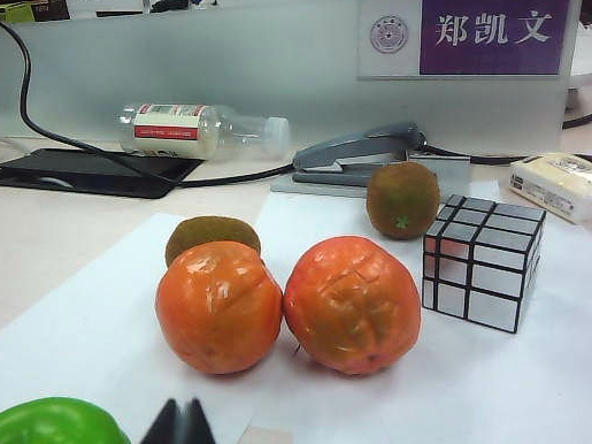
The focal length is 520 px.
The side offset from the fingertips to the stapler located at (362, 151) works out to 5.0 in right.
To center on the white paper sheet located at (500, 388), the arm must translate right.
The stapler located at (362, 151) has a depth from the camera of 19.6 in.
Looking down the gripper's axis, the fingertips are behind the white paper sheet located at (500, 388) by 5.1 in.
